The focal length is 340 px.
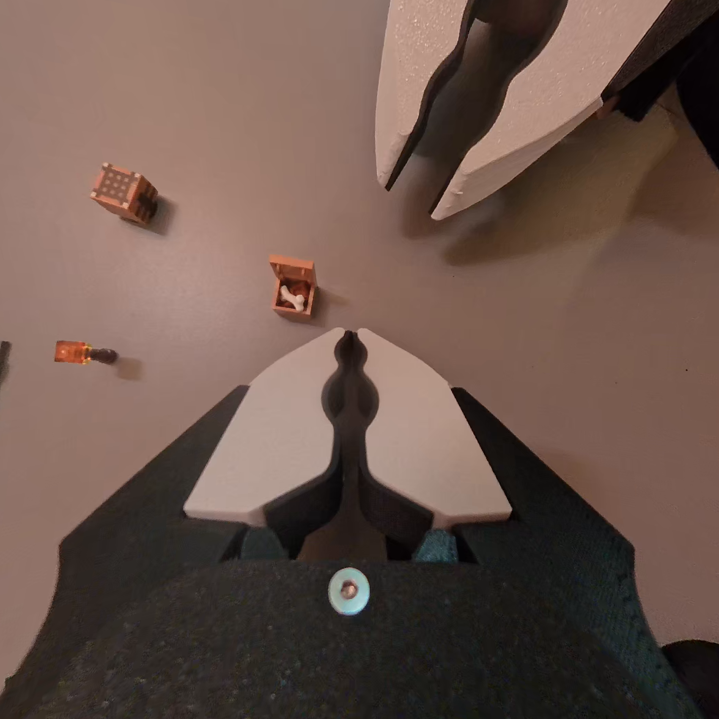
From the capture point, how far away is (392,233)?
15.7cm

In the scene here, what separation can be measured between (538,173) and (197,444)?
0.184m

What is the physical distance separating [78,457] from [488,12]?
250mm

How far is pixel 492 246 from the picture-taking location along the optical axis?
0.522 ft

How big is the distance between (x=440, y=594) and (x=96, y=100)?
22.6cm

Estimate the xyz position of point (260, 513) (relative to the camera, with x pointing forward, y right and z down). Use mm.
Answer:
(63, -18, 28)

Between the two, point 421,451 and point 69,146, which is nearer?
point 421,451

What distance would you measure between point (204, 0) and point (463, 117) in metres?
0.135

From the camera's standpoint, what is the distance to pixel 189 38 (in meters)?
0.157

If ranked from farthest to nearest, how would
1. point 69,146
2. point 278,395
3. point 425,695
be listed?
point 69,146 → point 278,395 → point 425,695

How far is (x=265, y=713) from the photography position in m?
0.039

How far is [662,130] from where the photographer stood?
16.7 cm

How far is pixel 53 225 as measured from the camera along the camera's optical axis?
0.485 ft

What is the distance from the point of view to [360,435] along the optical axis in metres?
0.150

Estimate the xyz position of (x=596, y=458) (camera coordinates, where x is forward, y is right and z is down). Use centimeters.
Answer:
(15.5, 10.6, 4.4)

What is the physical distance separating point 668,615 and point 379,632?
7.27 inches

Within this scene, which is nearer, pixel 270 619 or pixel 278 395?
pixel 270 619

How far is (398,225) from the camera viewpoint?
0.157m

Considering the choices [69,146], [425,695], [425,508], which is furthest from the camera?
[69,146]

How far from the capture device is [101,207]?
15.0cm

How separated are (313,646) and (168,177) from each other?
180 millimetres

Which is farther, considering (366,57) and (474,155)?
(366,57)

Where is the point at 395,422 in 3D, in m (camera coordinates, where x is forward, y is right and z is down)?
(0.084, 0.009, 0.016)
